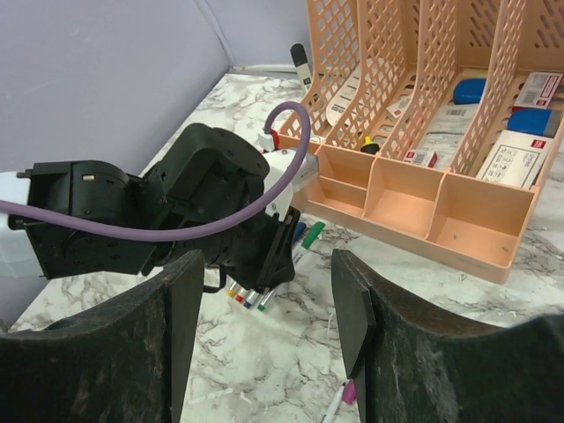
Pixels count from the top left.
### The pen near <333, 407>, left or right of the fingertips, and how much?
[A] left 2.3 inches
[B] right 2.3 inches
[B] right 2.3 inches

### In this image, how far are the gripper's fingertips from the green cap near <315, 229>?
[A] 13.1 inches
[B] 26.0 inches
[A] 13.1 inches

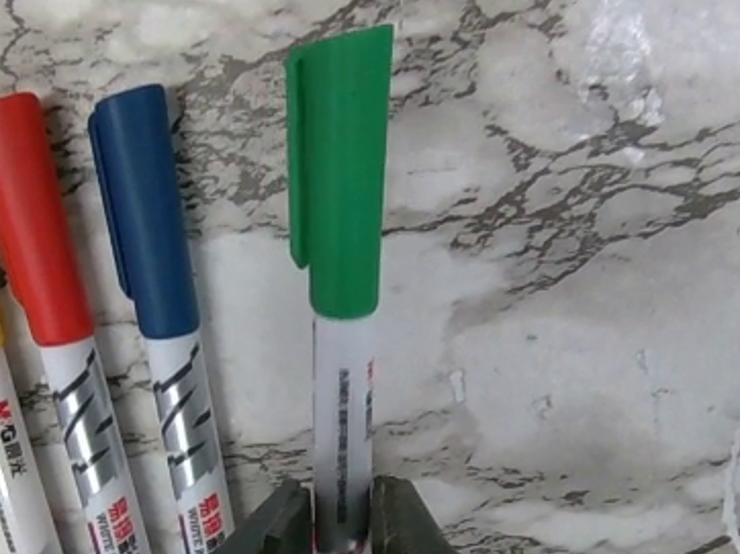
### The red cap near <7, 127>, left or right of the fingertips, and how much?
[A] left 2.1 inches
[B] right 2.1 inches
[A] left 2.1 inches

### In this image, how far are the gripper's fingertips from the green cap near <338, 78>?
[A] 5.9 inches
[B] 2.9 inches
[B] 2.9 inches

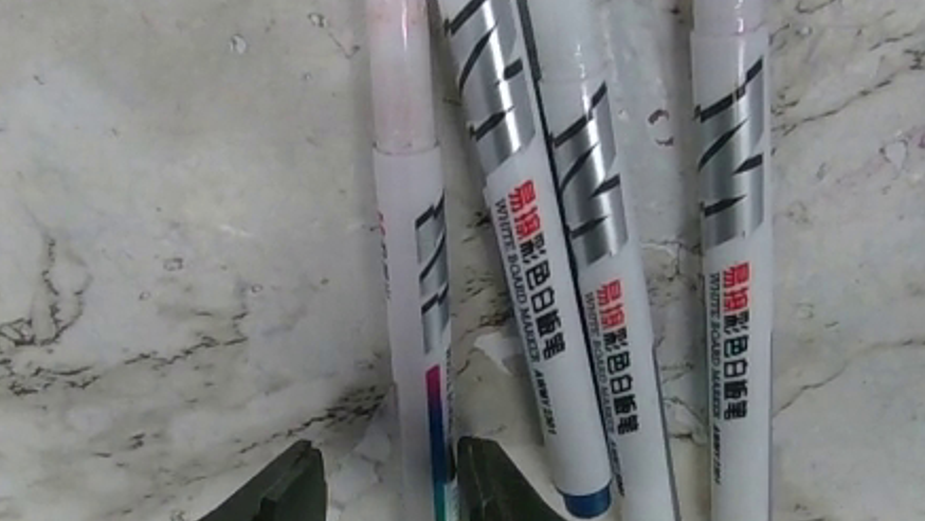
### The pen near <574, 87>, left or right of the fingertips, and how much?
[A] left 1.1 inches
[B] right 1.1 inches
[B] right 1.1 inches

